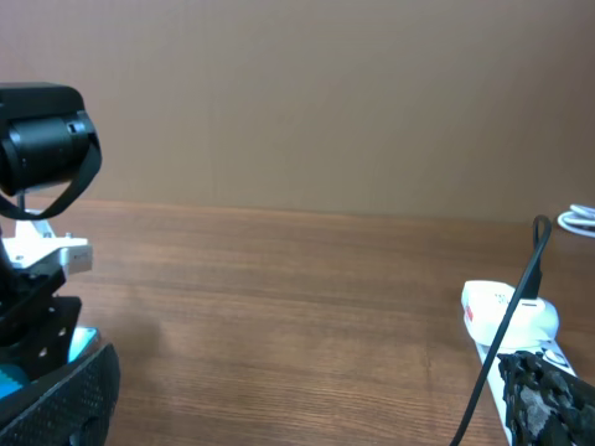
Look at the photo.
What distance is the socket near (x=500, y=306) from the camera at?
328 mm
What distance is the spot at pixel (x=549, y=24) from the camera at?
492 mm
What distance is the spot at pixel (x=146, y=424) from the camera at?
296 mm
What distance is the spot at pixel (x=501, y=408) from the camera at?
297 mm
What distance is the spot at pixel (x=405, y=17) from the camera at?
512 mm
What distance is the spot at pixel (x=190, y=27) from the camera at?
555 mm
